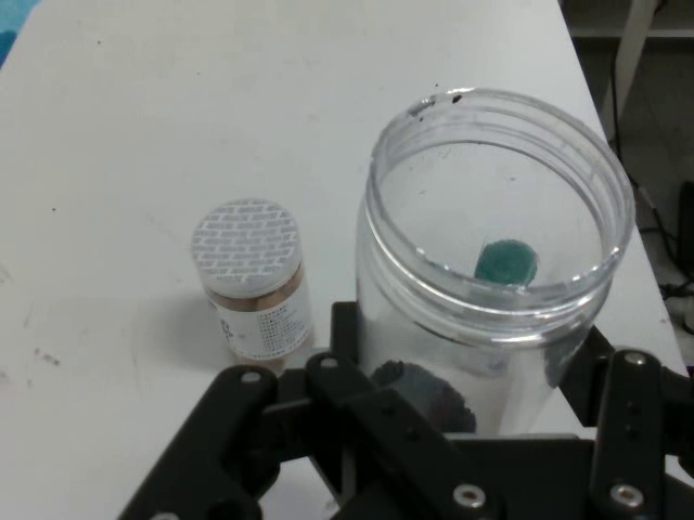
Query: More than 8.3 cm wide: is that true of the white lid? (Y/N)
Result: N
